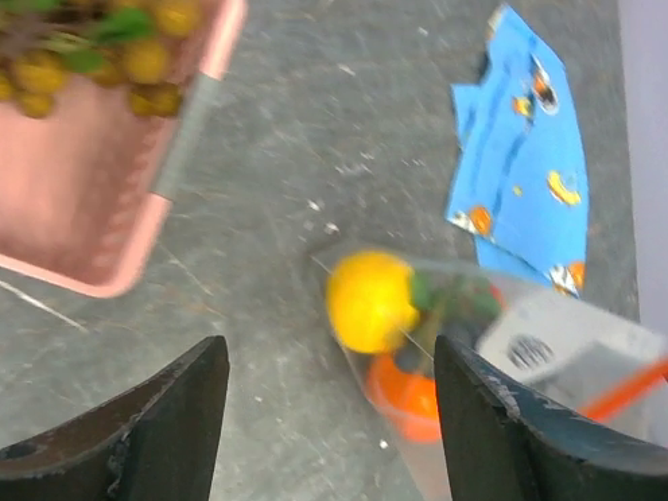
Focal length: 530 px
### Pixel (30, 89) vs the yellow lemon seen at (371, 301), which is nearer the lens?
pixel (30, 89)

### Could you check if pixel (121, 212) is closer to the camera than 22 centimetres? (Y/N)
N

### Tell me how far into the scene pixel (272, 470) sits, measured from the camera.
41.2 centimetres

### What's the camera depth reading for pixel (295, 275)?
43.4 centimetres

### Figure out the depth difference between pixel (247, 124) and the closer pixel (28, 78)
13.3 centimetres

### Is it more than 20 centimetres from the camera to pixel (177, 275)? (Y/N)
Y

